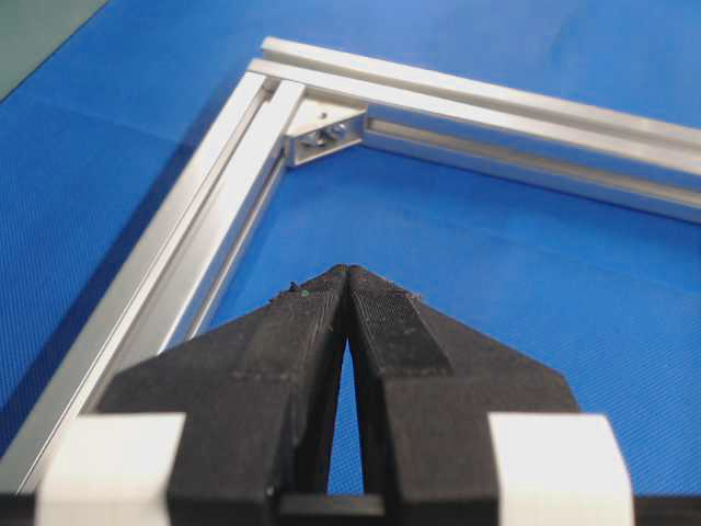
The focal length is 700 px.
[request] In this picture, how far from the camera is point (386,302) in inches?
[reply] 4.6 inches
[request] How far is point (585,83) from me, looking through this camera in inches?
[reply] 14.5 inches
[request] For the log: distance between point (585,83) and point (494,89) in inches?
[reply] 3.1 inches
[request] How far does point (662,129) sit from point (368,258) in inches?
[reply] 5.6 inches
[request] So how far away from us is point (174,466) in this picture in inches?
[reply] 2.5 inches
[request] Estimate the extra distance from the camera to point (81,34) compared with point (368,258). Use inches.
[reply] 3.4 inches
[request] How far are point (174,466) and point (386,302) from each other in inches?
[reply] 2.3 inches
[request] How far away from the viewer does point (662,129) sit in inches?
[reply] 12.0 inches
